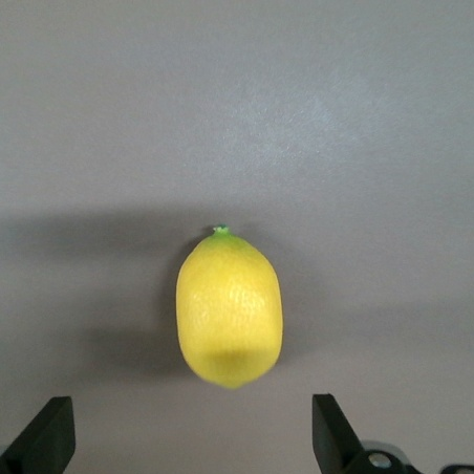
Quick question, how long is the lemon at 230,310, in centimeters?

8.9

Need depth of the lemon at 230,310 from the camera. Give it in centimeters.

21.0

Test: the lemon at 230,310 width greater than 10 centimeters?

nope

